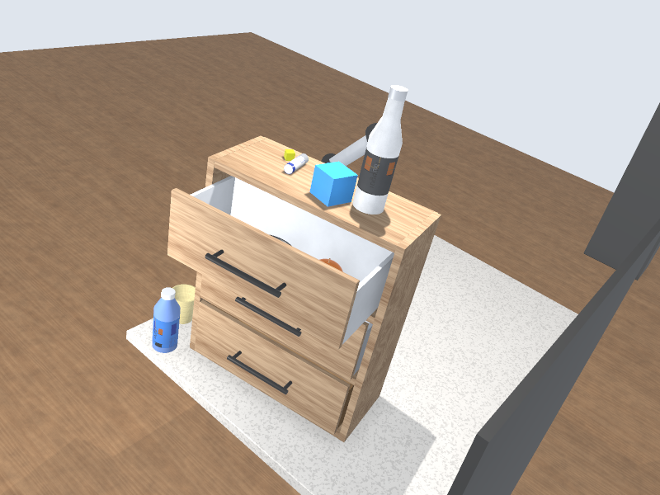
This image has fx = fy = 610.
how far away is the surface at (547,317) from the camera in this shot
A. 11.6 feet
B. 6.1 feet
-> B
Depth estimate for the battery at (295,163), please.
A. 8.4 feet
B. 5.7 feet
C. 12.2 feet
D. 3.9 feet
-> D
What's the depth to the cup at (185,296)?
A. 3.1 feet
B. 5.0 feet
C. 8.1 feet
-> B
Give me the depth of the bottle at (381,156).
A. 6.2 feet
B. 3.5 feet
-> B
The block at (333,183) — depth?
A. 3.6 feet
B. 7.6 feet
C. 16.0 feet
D. 33.7 feet
-> A
Depth order question: does the surface at (289,367) come after the surface at (244,296) going away from the camera?
A. Yes
B. No
-> A
